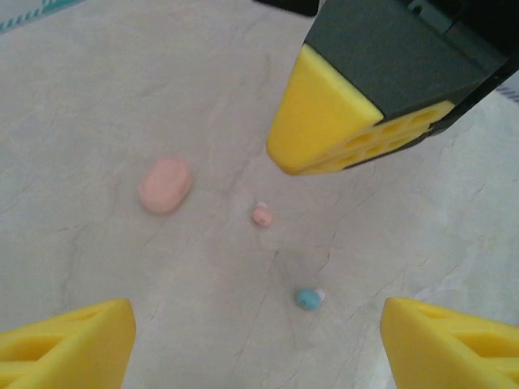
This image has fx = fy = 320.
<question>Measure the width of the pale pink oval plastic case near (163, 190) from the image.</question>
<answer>2.5 inches</answer>
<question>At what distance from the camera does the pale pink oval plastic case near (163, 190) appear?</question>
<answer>12.7 inches</answer>
